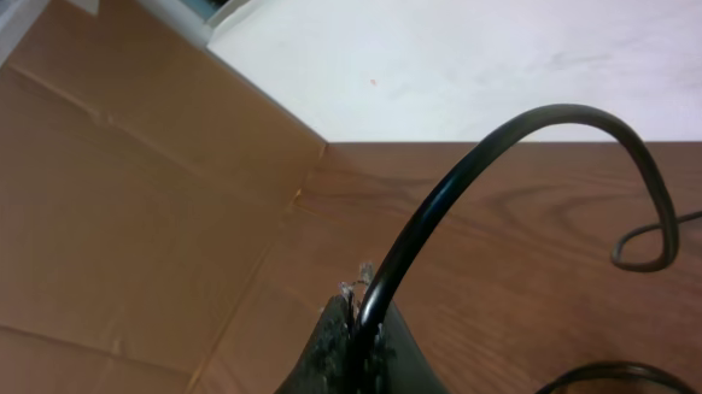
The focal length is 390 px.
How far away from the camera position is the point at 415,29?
0.45 metres

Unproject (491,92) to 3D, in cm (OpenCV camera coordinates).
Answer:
(17.7, -13.2, 48.8)

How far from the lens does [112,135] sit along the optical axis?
0.72 metres

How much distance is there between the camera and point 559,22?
0.35 m

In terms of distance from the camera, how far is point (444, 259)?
1.822 ft

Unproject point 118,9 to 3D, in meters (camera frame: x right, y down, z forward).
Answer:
(-0.423, -0.343, 0.701)

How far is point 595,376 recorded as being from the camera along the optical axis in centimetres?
36.6

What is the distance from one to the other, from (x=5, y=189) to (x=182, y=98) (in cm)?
33.1

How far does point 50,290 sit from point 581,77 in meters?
0.88

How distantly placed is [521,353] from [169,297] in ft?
2.25

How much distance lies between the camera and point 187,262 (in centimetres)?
82.8

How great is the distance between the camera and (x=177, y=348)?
0.83m

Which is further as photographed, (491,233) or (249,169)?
(249,169)

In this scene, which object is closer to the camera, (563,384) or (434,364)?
(563,384)

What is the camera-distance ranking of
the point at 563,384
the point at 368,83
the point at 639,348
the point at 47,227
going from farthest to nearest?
1. the point at 47,227
2. the point at 368,83
3. the point at 563,384
4. the point at 639,348

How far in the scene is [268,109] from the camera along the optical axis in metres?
0.88

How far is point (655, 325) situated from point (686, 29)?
0.834 feet

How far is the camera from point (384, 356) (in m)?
0.06

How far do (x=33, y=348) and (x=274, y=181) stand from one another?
53.8cm

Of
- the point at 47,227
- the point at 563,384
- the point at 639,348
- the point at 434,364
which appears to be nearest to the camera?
the point at 639,348

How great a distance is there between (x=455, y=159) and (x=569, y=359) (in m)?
0.34

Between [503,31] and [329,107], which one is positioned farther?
[329,107]

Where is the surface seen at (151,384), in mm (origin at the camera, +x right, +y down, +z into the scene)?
(-413, 389, 813)
